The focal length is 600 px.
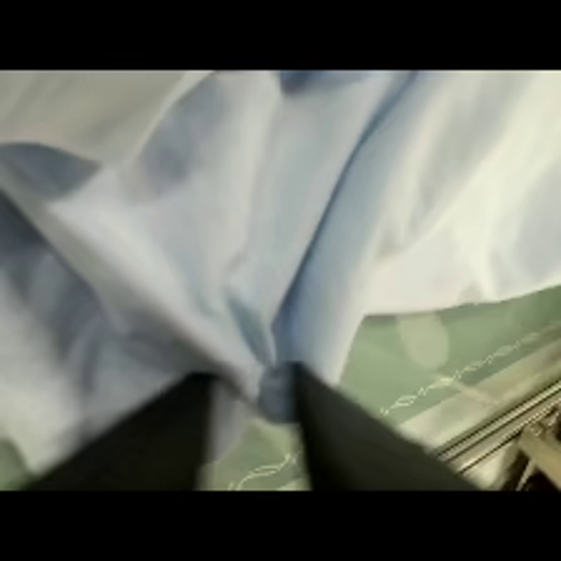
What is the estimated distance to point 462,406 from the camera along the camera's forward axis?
0.42 meters

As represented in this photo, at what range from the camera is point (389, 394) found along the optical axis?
0.34 meters

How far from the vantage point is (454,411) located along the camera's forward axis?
413 millimetres

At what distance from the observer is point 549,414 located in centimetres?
55.1

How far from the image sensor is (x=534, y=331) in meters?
0.43

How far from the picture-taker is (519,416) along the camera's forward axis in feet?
1.66

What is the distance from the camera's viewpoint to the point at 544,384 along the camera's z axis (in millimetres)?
508
